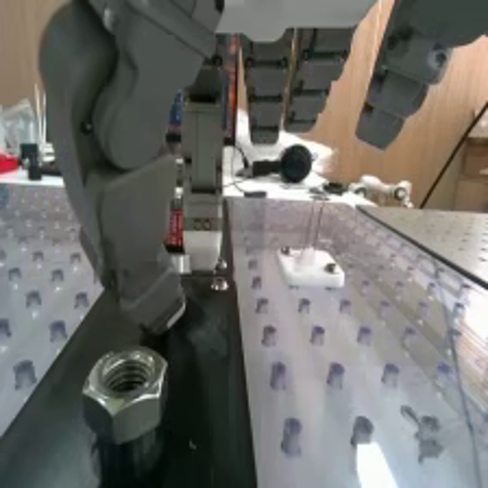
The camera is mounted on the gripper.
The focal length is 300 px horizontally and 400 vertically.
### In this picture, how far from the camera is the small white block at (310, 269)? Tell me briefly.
Its depth is about 0.195 meters.

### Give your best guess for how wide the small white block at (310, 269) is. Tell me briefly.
0.027 meters or so.

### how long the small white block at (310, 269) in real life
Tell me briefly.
Roughly 0.040 meters at its longest.

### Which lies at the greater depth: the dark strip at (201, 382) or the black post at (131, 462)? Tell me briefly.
The dark strip is deeper.

